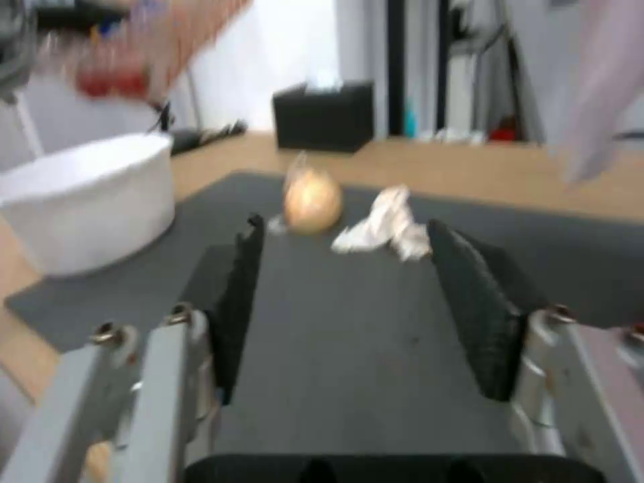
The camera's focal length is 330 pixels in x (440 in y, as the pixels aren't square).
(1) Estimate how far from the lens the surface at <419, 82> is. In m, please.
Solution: Roughly 1.098 metres.
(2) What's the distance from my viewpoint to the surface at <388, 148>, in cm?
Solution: 68.4 centimetres, roughly.
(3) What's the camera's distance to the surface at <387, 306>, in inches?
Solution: 12.5 inches from the camera.
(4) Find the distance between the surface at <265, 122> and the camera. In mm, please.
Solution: The camera is 930 millimetres from the surface at <265, 122>.
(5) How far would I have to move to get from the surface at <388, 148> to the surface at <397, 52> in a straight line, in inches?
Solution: My estimate is 9.6 inches.
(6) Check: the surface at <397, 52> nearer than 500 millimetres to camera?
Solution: no
